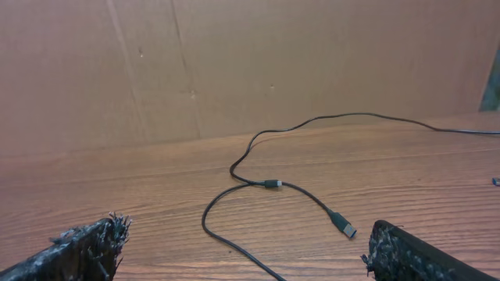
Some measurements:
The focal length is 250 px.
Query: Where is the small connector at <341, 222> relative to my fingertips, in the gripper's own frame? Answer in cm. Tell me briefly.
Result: Go 12.0 cm right, 16.4 cm down and 18.3 cm forward.
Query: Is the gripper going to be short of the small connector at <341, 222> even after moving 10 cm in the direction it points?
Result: Yes
